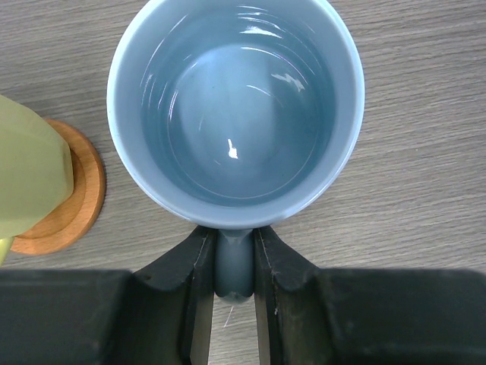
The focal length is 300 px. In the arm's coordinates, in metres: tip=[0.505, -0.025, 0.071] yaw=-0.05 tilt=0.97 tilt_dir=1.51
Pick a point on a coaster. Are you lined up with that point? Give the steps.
Coaster: at (71, 220)
Going straight down, the gripper lands at: (234, 221)
Offset right in the picture ~ -0.106 m
Offset up in the picture ~ 0.000 m
Picture right, in the arm's axes = (cos(yaw), sin(yaw)) = (cos(-0.05), sin(-0.05)) = (0.999, -0.050)
Picture up, in the arm's axes = (-sin(yaw), cos(yaw)) = (0.050, 0.999)
Move = offset right * picture right + offset up * picture up = -0.106 * (0.999, -0.050) + 0.000 * (0.050, 0.999) = (-0.106, 0.005) m
Target = tip + move = (0.505, -0.025) + (-0.106, 0.005) = (0.399, -0.020) m
Length of the move = sqrt((-0.106)**2 + 0.005**2) = 0.106 m
Lined up (within 0.02 m)? 0.106 >= 0.02, so no
